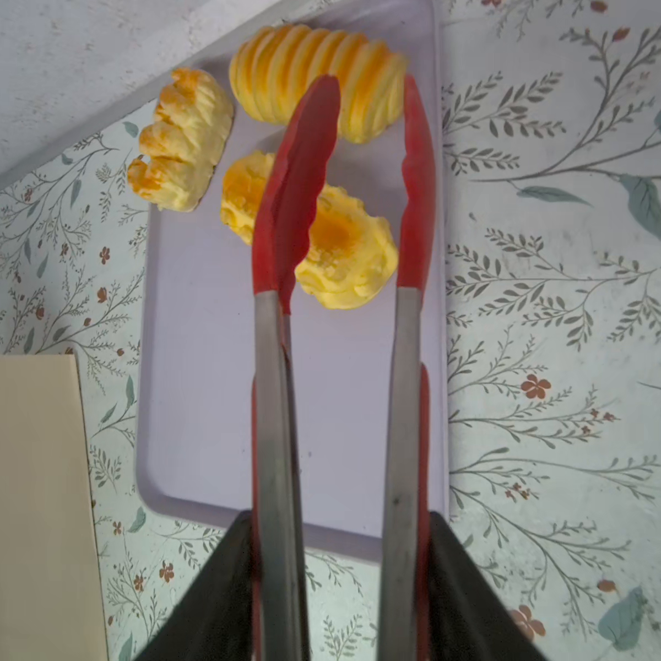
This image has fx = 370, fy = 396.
Q1. How much further along its pointing direction must the tool tip go to reach the level of the lilac tray at 195,373 in centimeters? Tell me briefly.
A1. Approximately 20.7 cm.

Q2. Compute the x-y correction (gripper frame, no approach) needed to point the gripper at the yellow-orange fake bread at 184,139. Answer in centimeters. Tell me briefly.
A2. 12.4 cm left and 7.7 cm up, then it's aligned.

Q3. Please report the left/right offset of the lilac tray at 195,373 from the gripper. Answer in centimeters. Tell me briefly.
A3. I'd say 12.3 cm left.

Q4. What forward advance puts the fingertips level with the yellow-orange fake bread at 184,139 in centimeters? Tell me briefly.
A4. Close to 27.2 cm.

